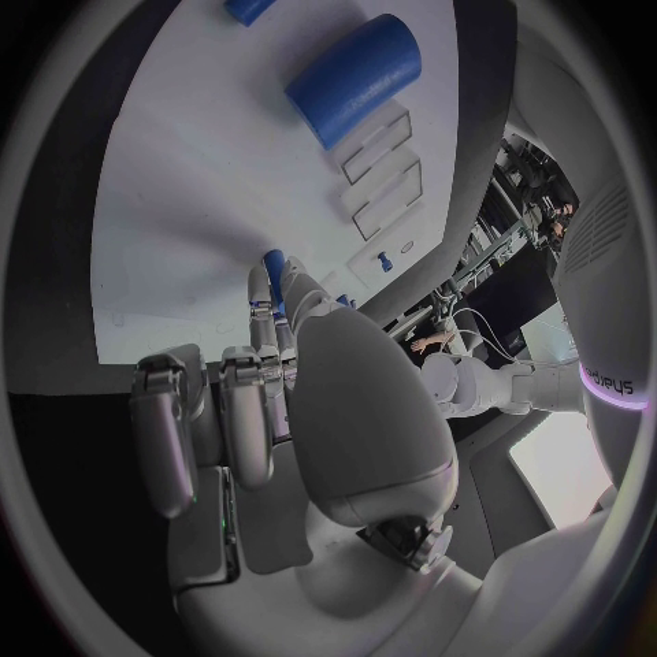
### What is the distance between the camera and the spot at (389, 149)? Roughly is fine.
0.11 meters, roughly.

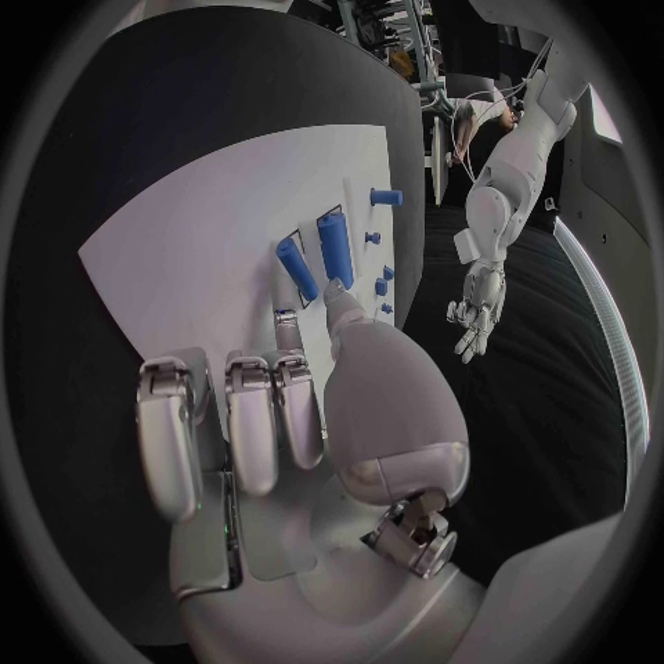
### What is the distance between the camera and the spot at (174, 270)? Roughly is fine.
0.09 meters, roughly.

